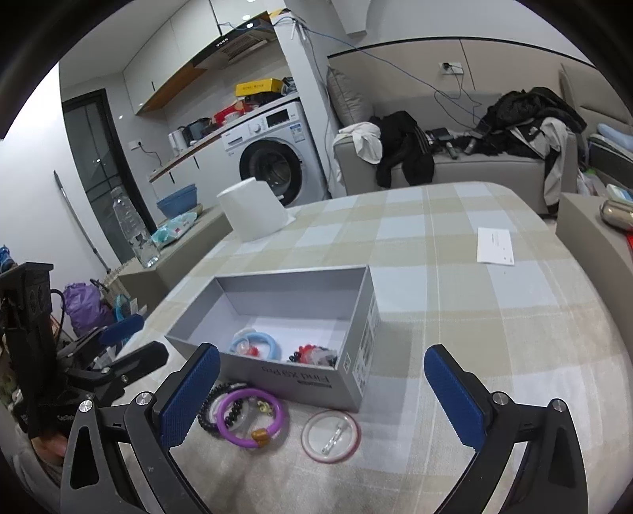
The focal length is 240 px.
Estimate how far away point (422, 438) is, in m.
0.13
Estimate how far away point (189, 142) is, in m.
1.56
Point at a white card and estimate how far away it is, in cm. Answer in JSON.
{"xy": [493, 241], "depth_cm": 26.5}
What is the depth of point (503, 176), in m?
0.85
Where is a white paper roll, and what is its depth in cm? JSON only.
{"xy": [256, 214], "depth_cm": 48.7}
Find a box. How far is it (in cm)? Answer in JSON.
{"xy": [328, 307], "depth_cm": 23.6}
